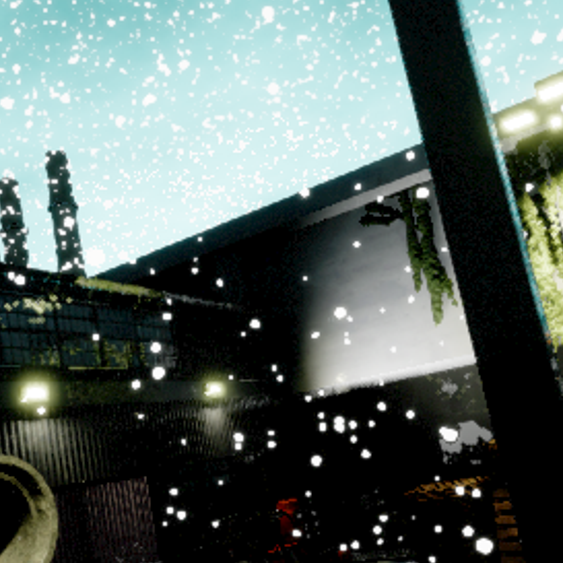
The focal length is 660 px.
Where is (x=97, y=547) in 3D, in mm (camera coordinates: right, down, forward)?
(-4207, 6096, 14205)

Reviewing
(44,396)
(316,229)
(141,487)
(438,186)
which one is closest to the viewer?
(438,186)

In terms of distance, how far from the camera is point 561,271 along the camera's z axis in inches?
682

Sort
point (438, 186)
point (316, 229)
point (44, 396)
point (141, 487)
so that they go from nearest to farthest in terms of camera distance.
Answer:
point (438, 186)
point (44, 396)
point (141, 487)
point (316, 229)

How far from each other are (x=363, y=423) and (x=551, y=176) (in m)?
10.4

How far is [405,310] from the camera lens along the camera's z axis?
19.1 meters

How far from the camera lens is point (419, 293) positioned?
62.3ft

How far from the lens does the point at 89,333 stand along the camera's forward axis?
45.3 feet

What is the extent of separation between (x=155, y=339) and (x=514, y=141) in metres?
10.4

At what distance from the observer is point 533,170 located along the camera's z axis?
1806cm

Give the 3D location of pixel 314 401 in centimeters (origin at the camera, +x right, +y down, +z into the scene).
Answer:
(113, 452, 2429)

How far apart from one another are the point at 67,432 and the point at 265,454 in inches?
292

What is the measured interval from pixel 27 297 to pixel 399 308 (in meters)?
10.6

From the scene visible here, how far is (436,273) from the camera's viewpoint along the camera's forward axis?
61.8 ft

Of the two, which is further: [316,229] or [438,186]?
[316,229]

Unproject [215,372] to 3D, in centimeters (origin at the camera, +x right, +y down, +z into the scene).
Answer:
(-182, 249, 1737)

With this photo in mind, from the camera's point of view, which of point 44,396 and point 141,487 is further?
point 141,487

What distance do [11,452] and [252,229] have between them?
37.3ft

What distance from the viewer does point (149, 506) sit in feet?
44.8

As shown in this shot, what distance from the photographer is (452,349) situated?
1834 centimetres

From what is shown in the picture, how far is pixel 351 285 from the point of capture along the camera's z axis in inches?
787

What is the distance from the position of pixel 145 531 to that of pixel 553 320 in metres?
11.2
